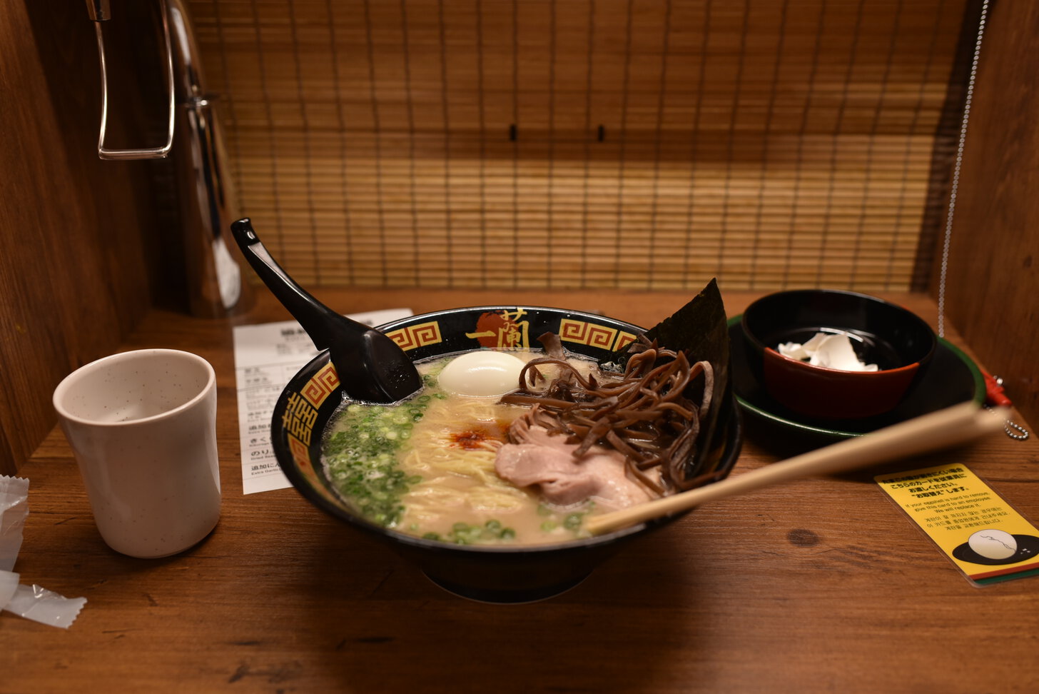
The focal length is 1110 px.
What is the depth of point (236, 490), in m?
0.586
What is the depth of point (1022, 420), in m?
0.654
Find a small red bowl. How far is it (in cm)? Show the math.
Location: (868, 339)
Endpoints: (745, 339), (928, 362)
Apparent span = sqrt((928 - 745)^2 + (362 - 339)^2) = 184 px
Physical span ≈ 10.8 cm
Depth = focal length * physical span / apparent span = 1110 * 10.8 / 184 = 65.2 cm
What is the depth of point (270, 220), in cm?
80.6
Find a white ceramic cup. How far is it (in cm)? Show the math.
Location: (145, 447)
Endpoints: (127, 353), (166, 555)
Apparent span = sqrt((166 - 127)^2 + (555 - 353)^2) = 206 px
Physical span ≈ 9.7 cm
Depth = focal length * physical span / apparent span = 1110 * 9.7 / 206 = 52.3 cm
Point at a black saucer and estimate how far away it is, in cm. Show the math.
Location: (924, 397)
Endpoints: (737, 397), (984, 390)
Apparent span = sqrt((984 - 737)^2 + (397 - 390)^2) = 247 px
Physical span ≈ 14.0 cm
Depth = focal length * physical span / apparent span = 1110 * 14.0 / 247 = 62.9 cm
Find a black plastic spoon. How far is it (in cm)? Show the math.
Location: (337, 331)
Endpoints: (230, 232), (407, 396)
Apparent span = sqrt((407 - 230)^2 + (396 - 232)^2) = 241 px
Physical span ≈ 12.5 cm
Depth = focal length * physical span / apparent span = 1110 * 12.5 / 241 = 57.6 cm
